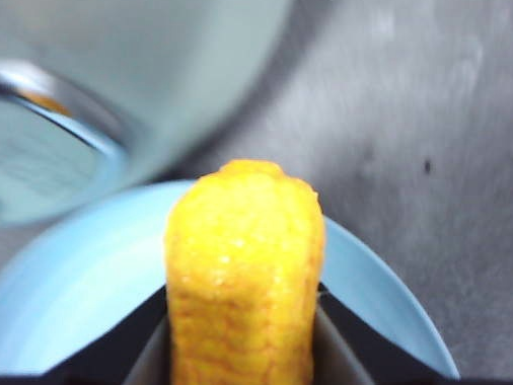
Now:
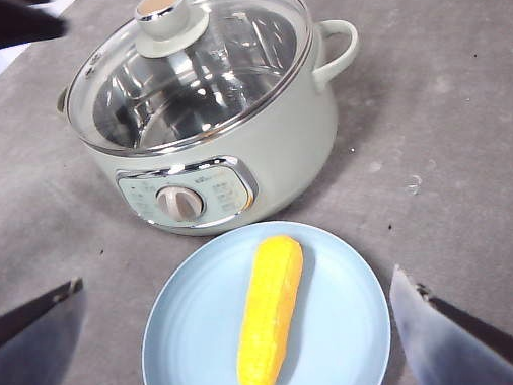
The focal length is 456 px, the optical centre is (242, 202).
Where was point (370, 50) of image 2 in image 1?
out of view
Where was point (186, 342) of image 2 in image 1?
out of view
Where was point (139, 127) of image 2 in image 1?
out of view
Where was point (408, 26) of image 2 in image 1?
out of view
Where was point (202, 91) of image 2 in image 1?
out of view
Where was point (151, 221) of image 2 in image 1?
out of view
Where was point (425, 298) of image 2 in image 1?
on the gripper
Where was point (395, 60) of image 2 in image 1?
out of view
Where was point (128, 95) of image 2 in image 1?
out of view
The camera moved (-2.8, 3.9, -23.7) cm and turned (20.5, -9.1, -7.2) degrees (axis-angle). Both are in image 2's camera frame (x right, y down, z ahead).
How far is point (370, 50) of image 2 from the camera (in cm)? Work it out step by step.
Same point in image 1: out of view, so can't triangulate
Depth by eye ≈ 55.8 cm
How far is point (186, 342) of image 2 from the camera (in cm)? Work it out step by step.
Same point in image 1: out of view, so can't triangulate
Depth by eye ≈ 39.2 cm
